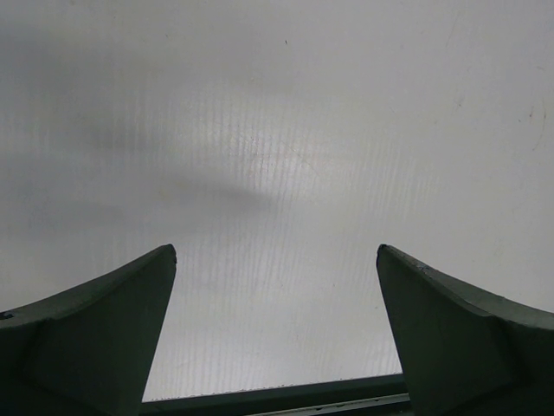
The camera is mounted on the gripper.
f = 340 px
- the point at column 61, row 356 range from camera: 7.2 cm
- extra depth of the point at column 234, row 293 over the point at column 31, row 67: 6.0 cm
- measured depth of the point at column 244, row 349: 23.6 cm
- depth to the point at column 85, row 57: 17.0 cm
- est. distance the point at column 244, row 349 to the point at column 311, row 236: 9.2 cm
